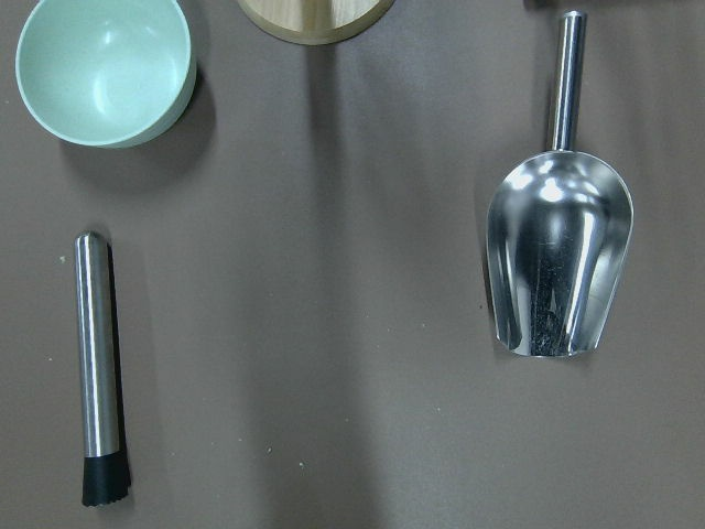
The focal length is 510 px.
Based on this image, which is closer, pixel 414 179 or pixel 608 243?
pixel 608 243

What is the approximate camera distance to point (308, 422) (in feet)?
1.28

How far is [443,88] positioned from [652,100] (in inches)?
6.16

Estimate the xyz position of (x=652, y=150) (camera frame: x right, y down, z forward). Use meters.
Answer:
(0.223, -0.084, 0.380)

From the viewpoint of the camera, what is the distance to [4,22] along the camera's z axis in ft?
1.44

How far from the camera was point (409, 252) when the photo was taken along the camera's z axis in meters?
0.39

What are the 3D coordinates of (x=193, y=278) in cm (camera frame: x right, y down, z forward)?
(-12.8, 1.2, 40.6)

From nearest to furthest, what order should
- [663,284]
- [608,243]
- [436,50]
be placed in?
[608,243]
[663,284]
[436,50]

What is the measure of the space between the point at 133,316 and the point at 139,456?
11.0 cm

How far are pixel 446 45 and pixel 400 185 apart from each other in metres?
0.12

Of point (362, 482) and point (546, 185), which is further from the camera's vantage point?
point (362, 482)

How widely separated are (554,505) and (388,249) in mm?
222

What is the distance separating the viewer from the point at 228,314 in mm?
402

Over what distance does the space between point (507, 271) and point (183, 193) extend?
0.851ft

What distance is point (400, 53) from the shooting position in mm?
404

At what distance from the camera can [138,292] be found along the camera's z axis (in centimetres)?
41.0

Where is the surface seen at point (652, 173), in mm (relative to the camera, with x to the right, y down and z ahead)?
(223, -67, 379)

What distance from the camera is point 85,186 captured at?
42.1 centimetres

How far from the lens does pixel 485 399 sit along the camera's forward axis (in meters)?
0.38

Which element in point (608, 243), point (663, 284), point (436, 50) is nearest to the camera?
point (608, 243)

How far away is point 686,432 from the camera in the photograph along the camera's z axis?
0.36 metres

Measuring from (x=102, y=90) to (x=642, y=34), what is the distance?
0.43 metres
